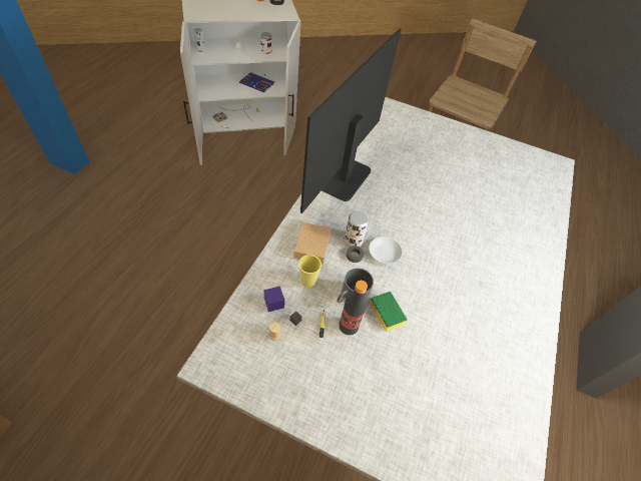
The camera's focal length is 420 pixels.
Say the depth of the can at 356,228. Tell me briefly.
I'd say 136 centimetres.
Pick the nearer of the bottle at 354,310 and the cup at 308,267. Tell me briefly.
Should be the bottle.
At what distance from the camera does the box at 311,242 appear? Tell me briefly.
Roughly 140 centimetres from the viewpoint.
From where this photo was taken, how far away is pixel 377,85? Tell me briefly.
Roughly 151 centimetres.
